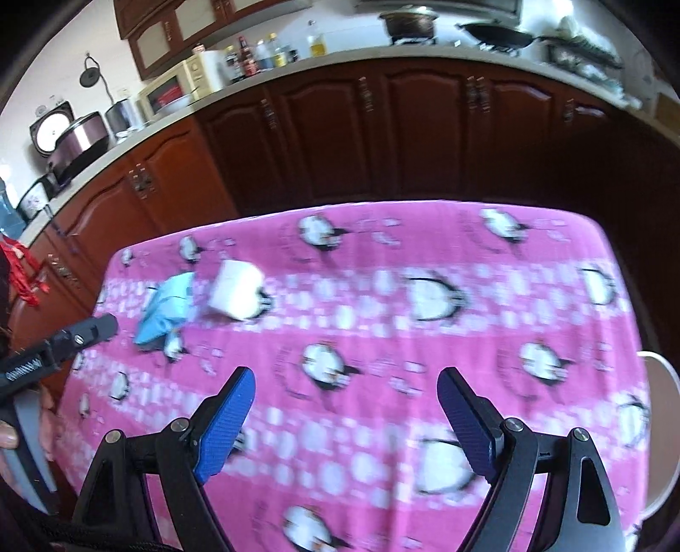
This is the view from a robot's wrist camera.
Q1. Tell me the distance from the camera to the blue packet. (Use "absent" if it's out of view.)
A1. 0.252 meters

